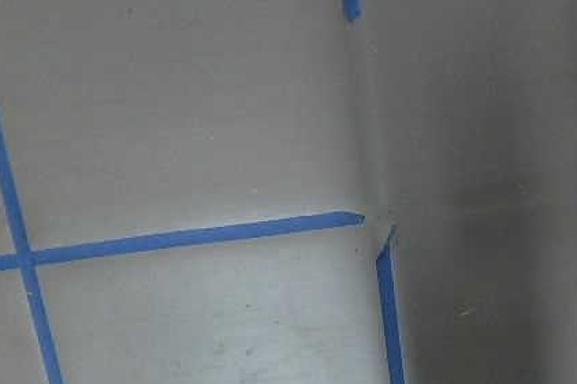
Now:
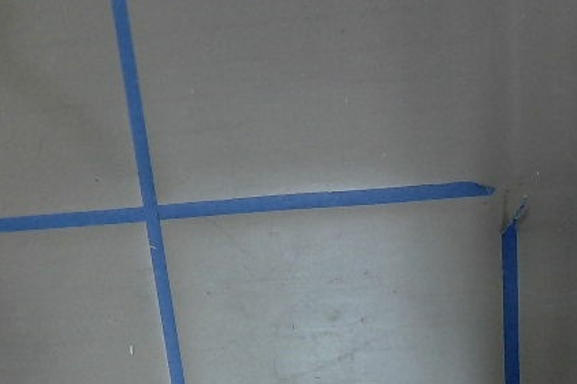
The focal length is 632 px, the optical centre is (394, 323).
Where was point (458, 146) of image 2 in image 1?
[326, 178]
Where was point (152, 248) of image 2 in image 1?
[29, 294]
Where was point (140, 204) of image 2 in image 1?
[12, 251]
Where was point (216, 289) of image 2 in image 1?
[98, 331]
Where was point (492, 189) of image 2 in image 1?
[363, 217]
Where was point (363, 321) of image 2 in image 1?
[248, 354]
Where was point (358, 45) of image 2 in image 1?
[219, 85]
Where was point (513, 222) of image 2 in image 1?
[385, 247]
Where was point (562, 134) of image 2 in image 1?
[424, 162]
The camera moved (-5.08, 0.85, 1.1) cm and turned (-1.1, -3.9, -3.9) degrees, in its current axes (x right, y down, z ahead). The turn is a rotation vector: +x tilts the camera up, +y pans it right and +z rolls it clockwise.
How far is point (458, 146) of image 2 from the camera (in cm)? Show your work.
In image 1: (326, 178)
Lens distortion: small
With the camera's turn undone = (326, 178) rotated by (1.1, 3.9, 3.9) degrees = (379, 163)
Disparity in x = 379 - 458 = -79 px
Pixels from centre = 379 - 394 = -15 px
Depth = (focal length · move right - pixels from centre · move ahead) / disparity = (632 · (-5.08) - (-15) · 1.1) / (-79) = (-3210.56 - (-16.5)) / (-79) = -3194.06 / (-79) = 40.4 cm
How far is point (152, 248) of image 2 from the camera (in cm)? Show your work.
In image 1: (29, 294)
Lens distortion: small
With the camera's turn undone = (29, 294) rotated by (1.1, 3.9, 3.9) degrees = (87, 261)
Disparity in x = 87 - 152 = -65 px
Pixels from centre = 87 - 394 = -307 px
Depth = (focal length · move right - pixels from centre · move ahead) / disparity = (632 · (-5.08) - (-307) · 1.1) / (-65) = (-3210.56 - (-337.7)) / (-65) = -2872.86 / (-65) = 44.2 cm
